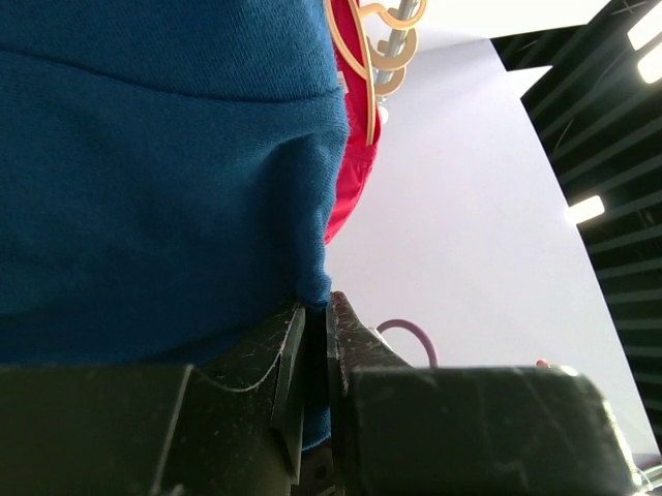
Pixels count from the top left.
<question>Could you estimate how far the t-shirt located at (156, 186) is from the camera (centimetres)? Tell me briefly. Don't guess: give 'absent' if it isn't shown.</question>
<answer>Approximately 11.0 cm.</answer>
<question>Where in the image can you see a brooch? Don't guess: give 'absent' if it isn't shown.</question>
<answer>absent</answer>
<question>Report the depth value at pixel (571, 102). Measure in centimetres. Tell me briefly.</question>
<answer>195.4 cm or so.</answer>
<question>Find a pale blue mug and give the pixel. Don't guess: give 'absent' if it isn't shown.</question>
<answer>absent</answer>
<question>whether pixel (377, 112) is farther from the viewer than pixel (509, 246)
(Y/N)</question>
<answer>N.</answer>
